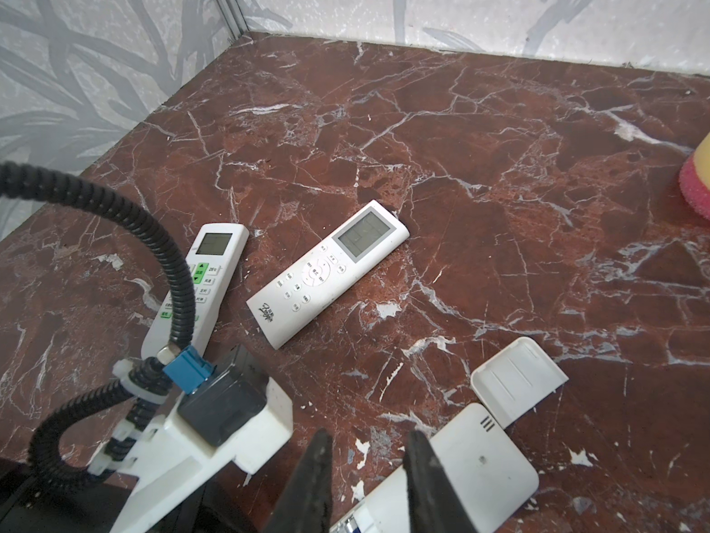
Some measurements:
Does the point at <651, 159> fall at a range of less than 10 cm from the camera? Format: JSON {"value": false}
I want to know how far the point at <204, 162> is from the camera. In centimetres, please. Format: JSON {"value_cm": 43.7}
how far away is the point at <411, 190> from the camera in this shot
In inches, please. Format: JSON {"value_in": 12.8}
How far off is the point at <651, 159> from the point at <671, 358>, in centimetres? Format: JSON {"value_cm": 18.2}
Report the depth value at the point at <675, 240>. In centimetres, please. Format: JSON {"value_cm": 23.6}
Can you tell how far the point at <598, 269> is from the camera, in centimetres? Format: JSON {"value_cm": 23.8}
